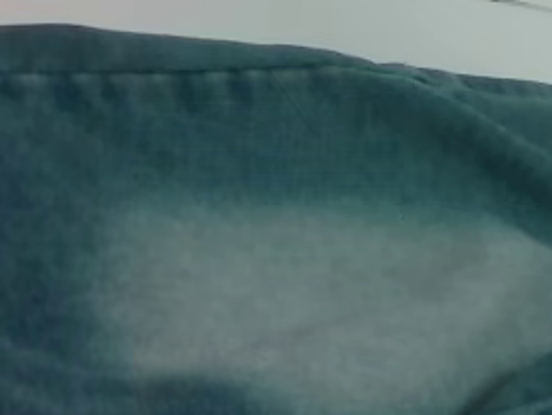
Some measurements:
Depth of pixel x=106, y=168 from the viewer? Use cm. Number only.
34.6

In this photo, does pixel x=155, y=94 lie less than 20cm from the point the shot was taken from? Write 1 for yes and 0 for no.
0

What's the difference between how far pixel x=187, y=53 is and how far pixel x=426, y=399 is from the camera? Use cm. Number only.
6.7

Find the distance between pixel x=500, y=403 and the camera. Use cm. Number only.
33.6

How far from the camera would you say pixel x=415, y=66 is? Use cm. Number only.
49.5

